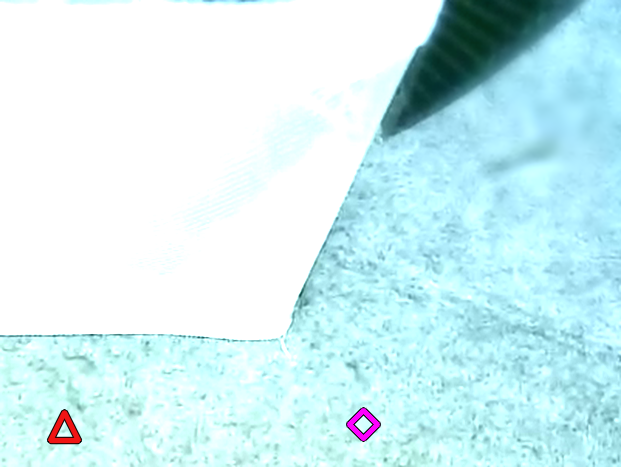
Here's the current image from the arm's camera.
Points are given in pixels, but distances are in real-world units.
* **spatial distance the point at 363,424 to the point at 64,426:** 12.0 cm
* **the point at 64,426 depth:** 29.1 cm
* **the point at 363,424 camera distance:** 28.2 cm
